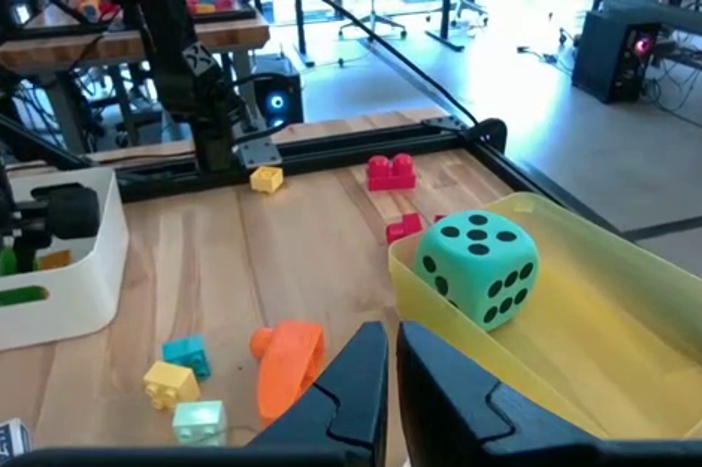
Operator: How far do the arm's fingertips sit from the teal die at 477,254? Report lengths in cm. Answer in JSON.
Robot: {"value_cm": 29.5}
Operator: How far does the hand need to go straight ahead to be even with the yellow tray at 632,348? Report lengths in cm. Answer in JSON.
Robot: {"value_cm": 26.9}
Operator: Lateral shift needed to align the end effector with the yellow tray? Report lengths in cm. Answer in JSON. Use signs: + is left.
Robot: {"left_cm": -22.9}
